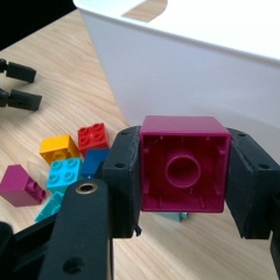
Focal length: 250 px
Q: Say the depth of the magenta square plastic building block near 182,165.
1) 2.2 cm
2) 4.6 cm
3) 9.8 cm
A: 3
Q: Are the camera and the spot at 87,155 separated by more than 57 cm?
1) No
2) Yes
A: 1
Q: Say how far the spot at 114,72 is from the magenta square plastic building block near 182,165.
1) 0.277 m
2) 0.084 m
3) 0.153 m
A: 3
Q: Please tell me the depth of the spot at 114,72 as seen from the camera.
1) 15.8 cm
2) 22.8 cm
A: 2
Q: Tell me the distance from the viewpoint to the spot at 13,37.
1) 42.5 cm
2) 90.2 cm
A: 2
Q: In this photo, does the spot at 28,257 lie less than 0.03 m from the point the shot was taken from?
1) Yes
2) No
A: 2
